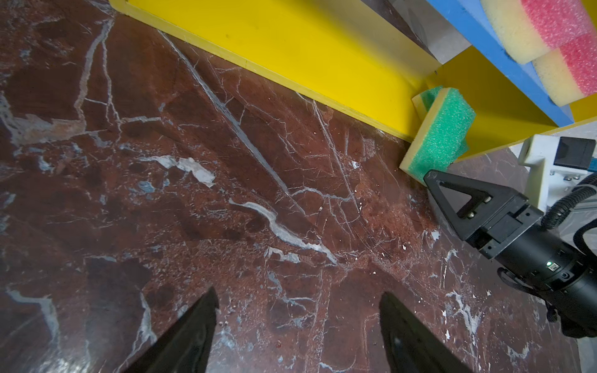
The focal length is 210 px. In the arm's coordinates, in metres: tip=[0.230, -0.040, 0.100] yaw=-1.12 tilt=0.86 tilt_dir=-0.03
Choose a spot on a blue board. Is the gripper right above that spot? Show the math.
Blue board: at (463, 13)
Where the gripper would land: (239, 280)
Offset right in the image ~ 0.117 m
Offset up in the image ~ 0.182 m
Image right, in the arm's axes = (cos(yaw), sin(yaw)) = (cos(-1.12), sin(-1.12)) = (0.436, -0.900)
Image up, in the arm's axes = (-sin(yaw), cos(yaw)) = (0.900, 0.436)
Move = offset right * image right + offset up * image up = 0.117 * (0.436, -0.900) + 0.182 * (0.900, 0.436) = (0.215, -0.026) m
Goal = tip + move = (0.230, -0.040) + (0.215, -0.026) = (0.445, -0.066) m
Distance to move = sqrt(0.215**2 + (-0.026)**2) = 0.217 m
Lined up (within 0.02 m)? 0.217 >= 0.02, so no
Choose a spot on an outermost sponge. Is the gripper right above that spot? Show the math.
Outermost sponge: at (436, 146)
Where the gripper would land: (239, 280)
Offset right in the image ~ 0.254 m
Offset up in the image ~ 0.153 m
Image right, in the arm's axes = (cos(yaw), sin(yaw)) = (cos(-1.12), sin(-1.12)) = (0.436, -0.900)
Image up, in the arm's axes = (-sin(yaw), cos(yaw)) = (0.900, 0.436)
Move = offset right * image right + offset up * image up = 0.254 * (0.436, -0.900) + 0.153 * (0.900, 0.436) = (0.248, -0.162) m
Goal = tip + move = (0.230, -0.040) + (0.248, -0.162) = (0.478, -0.202) m
Distance to move = sqrt(0.248**2 + (-0.162)**2) = 0.296 m
Lined up (within 0.02 m)? 0.296 >= 0.02, so no
